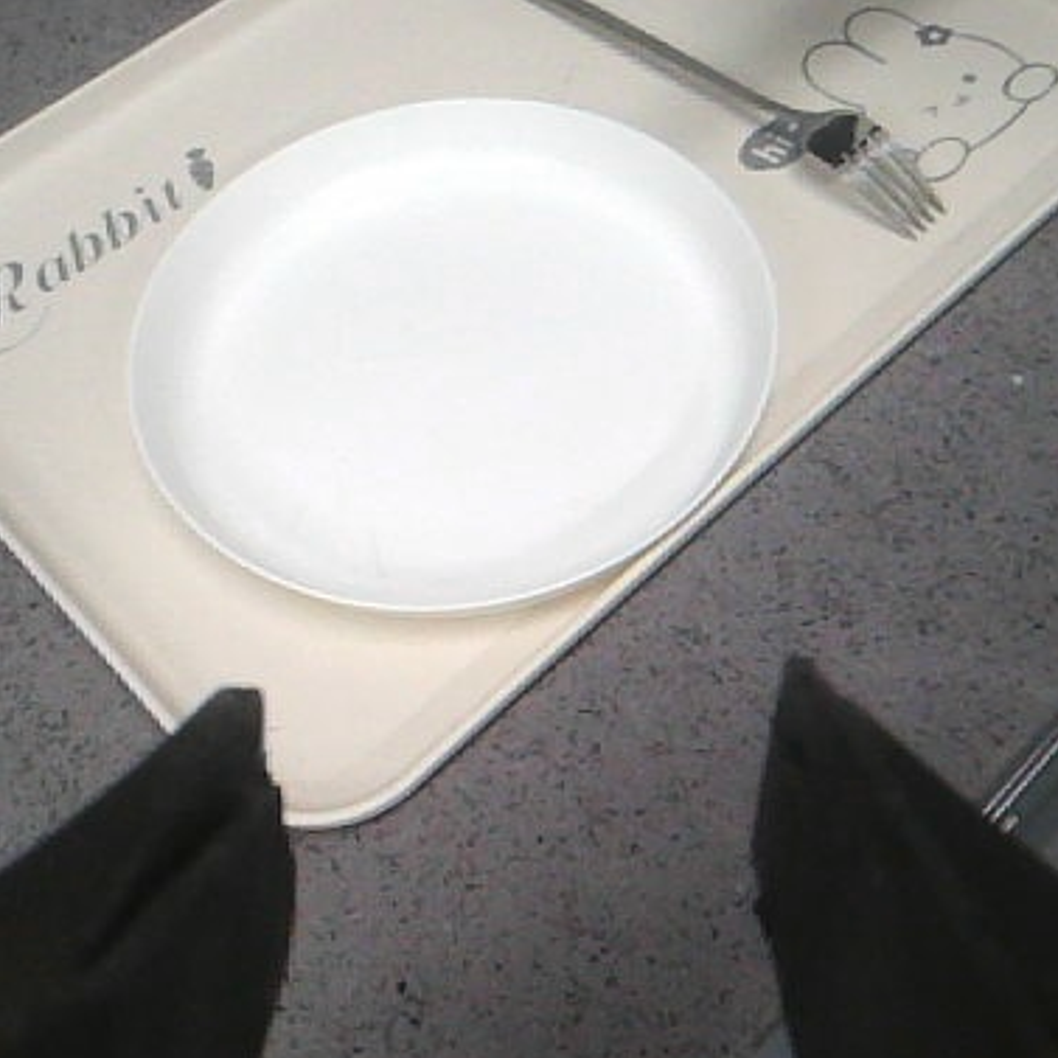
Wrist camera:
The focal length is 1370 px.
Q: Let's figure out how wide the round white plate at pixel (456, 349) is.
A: About 7.1 inches
